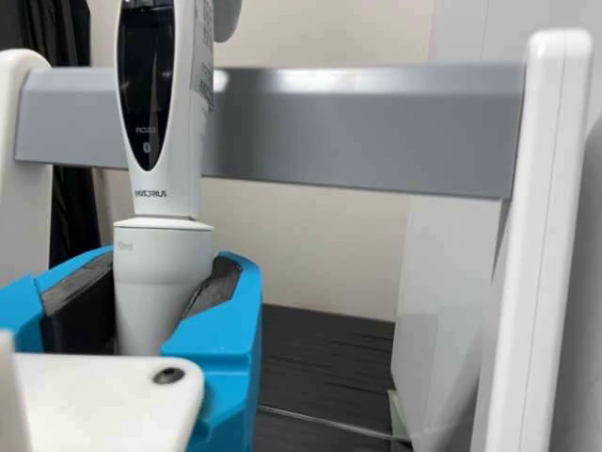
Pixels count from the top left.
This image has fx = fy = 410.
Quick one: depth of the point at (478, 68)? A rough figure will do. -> ~15 centimeters
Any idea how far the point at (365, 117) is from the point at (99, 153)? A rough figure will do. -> ~13 centimeters
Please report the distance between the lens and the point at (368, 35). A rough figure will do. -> ~79 centimeters
